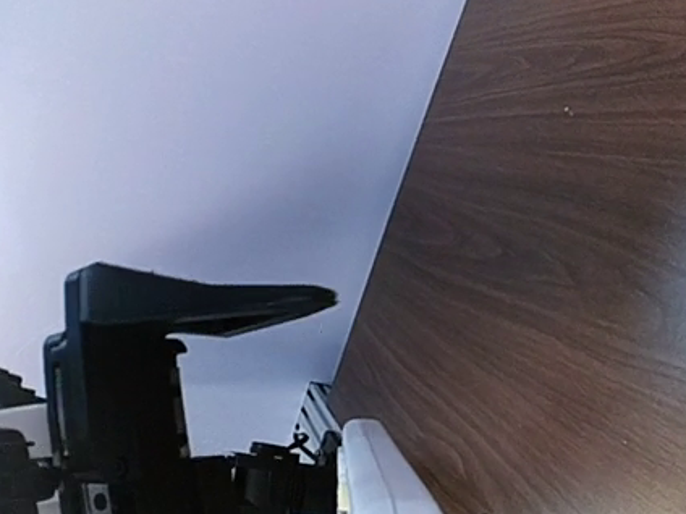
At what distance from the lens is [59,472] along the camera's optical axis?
0.531 feet

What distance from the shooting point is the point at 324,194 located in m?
0.722

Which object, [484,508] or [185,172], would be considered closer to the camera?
[484,508]

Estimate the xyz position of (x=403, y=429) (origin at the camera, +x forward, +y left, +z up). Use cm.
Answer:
(53.8, -5.9, -17.5)

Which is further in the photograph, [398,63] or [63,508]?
[398,63]

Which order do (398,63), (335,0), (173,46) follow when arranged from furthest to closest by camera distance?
1. (398,63)
2. (335,0)
3. (173,46)

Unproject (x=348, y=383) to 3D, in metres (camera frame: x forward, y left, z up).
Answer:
(0.683, -0.006, -0.160)

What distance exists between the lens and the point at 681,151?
31.1cm

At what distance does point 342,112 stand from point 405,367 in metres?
0.341

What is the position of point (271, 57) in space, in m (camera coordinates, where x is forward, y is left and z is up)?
(0.663, 0.095, 0.251)

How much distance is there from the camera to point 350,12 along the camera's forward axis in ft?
2.220

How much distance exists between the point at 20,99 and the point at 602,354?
2.224ft

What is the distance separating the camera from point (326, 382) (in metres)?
0.784

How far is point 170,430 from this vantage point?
184 mm

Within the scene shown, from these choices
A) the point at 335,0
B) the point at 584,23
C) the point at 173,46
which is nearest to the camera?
the point at 584,23

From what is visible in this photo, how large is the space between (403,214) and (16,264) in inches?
19.74

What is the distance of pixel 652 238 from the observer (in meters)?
0.320

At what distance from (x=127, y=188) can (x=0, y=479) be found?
58.2 cm

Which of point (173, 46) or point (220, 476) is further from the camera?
point (173, 46)

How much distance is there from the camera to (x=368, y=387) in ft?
2.088

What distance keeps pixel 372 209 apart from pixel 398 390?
0.271m

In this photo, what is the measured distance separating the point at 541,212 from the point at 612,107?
106 mm

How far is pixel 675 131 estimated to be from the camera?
31.9cm
